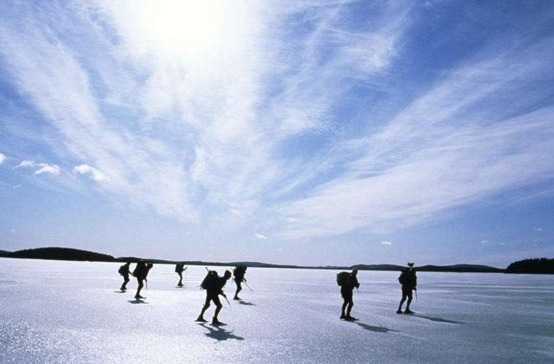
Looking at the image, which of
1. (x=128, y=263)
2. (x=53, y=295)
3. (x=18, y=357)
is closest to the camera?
(x=18, y=357)

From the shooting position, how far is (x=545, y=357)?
8312 mm

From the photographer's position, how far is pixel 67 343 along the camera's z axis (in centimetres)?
831

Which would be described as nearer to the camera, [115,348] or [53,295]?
[115,348]

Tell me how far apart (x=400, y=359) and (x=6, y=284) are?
82.5 ft

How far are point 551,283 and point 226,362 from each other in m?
61.0

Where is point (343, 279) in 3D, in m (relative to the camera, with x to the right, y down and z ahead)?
(2.37, 3.44, 13.10)

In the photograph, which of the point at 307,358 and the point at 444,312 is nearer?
the point at 307,358

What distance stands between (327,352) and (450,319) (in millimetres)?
8004

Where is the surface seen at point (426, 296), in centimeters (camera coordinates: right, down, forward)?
(1010, 774, 2495)

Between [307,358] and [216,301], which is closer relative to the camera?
[307,358]

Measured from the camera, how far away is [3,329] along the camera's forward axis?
371 inches

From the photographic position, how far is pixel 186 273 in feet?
208

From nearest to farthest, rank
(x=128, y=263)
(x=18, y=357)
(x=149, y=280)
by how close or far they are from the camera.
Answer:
1. (x=18, y=357)
2. (x=128, y=263)
3. (x=149, y=280)

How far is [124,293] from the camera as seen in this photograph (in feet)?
66.3

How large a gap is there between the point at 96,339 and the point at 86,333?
78cm

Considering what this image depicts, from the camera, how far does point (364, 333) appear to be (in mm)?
10656

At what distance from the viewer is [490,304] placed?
2042cm

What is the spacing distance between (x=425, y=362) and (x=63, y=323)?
32.3 feet

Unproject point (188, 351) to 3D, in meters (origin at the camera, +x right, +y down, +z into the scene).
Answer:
(-1.91, 3.65, 7.96)

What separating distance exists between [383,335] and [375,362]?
3.12 metres

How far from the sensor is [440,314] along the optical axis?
50.7 ft

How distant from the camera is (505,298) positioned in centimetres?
2442
